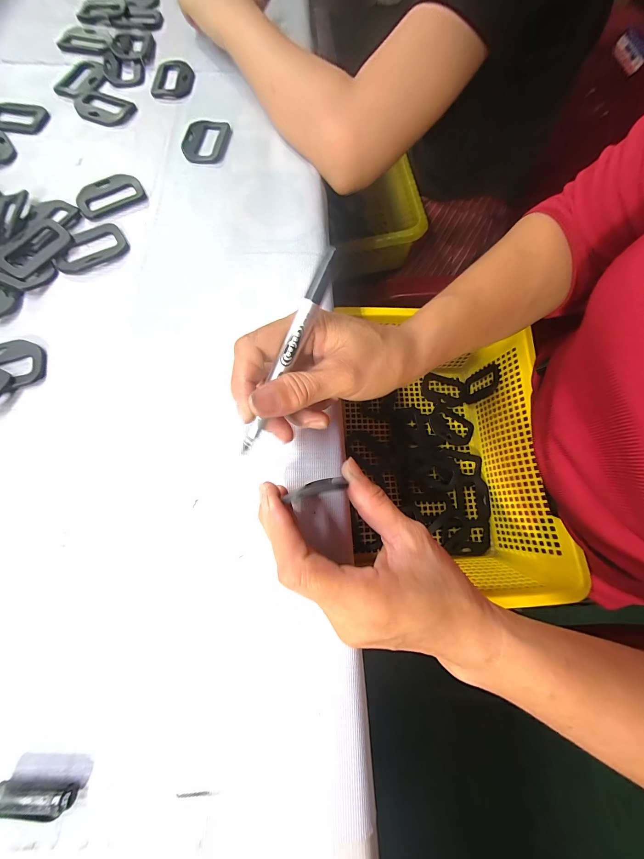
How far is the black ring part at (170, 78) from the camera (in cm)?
35.1
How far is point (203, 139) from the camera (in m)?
0.32
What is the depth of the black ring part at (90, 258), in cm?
27.5
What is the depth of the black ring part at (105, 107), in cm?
33.4
